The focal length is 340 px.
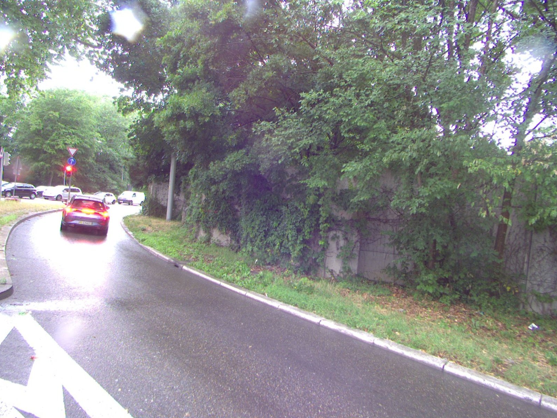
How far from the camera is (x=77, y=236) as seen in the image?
1263 centimetres

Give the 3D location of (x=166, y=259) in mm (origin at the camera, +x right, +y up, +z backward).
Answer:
(-3475, -1507, -10524)

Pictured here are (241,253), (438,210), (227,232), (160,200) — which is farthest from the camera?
(160,200)

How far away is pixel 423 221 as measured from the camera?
7814 mm

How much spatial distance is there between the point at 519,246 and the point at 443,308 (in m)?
2.41

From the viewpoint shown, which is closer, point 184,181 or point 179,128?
point 179,128

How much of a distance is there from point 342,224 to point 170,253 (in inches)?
227

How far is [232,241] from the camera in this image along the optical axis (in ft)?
43.8

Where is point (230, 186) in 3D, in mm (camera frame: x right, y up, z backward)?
(-1306, 595, -9357)

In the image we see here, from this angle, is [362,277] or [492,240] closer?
[492,240]

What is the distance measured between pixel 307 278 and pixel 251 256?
315 centimetres

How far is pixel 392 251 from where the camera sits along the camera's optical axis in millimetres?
10216

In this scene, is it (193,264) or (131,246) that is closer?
(193,264)

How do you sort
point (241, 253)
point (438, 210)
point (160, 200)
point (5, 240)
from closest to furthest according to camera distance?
point (438, 210) < point (5, 240) < point (241, 253) < point (160, 200)

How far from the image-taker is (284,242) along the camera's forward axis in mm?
9220

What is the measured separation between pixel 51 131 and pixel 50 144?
8.14ft

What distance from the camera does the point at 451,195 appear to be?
6.84m

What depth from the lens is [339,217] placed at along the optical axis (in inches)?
371

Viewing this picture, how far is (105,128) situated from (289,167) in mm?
61846

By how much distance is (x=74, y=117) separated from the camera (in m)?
56.8

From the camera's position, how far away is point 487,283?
7.50 meters

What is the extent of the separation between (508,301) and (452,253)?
54.9 inches

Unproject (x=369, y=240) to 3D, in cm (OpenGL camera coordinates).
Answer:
(269, -91, -1026)
